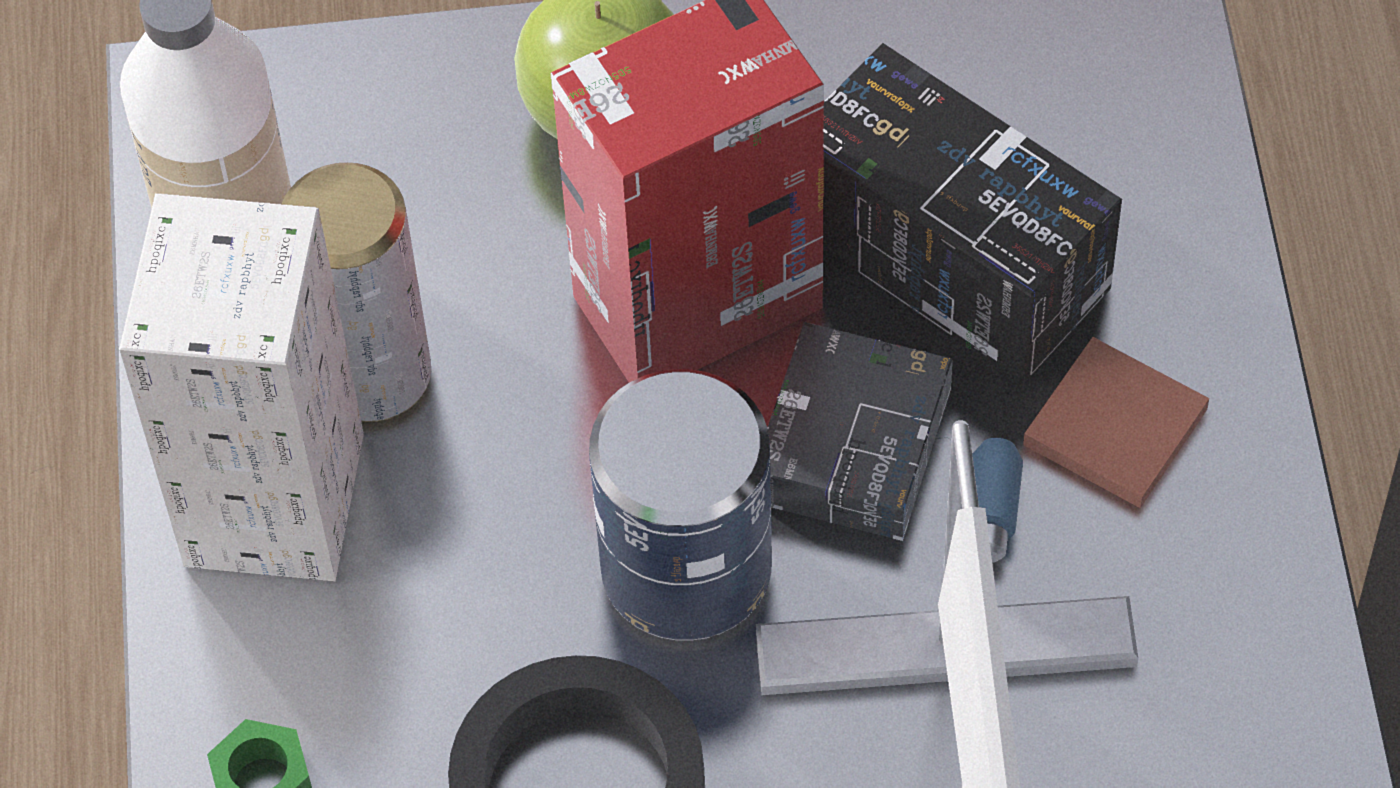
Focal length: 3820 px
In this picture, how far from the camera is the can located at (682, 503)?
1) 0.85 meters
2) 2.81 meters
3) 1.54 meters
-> 3) 1.54 meters
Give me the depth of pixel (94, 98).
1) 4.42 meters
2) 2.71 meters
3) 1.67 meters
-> 2) 2.71 meters
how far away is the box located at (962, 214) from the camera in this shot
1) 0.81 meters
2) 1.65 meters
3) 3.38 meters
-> 2) 1.65 meters
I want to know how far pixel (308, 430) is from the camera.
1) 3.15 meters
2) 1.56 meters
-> 2) 1.56 meters
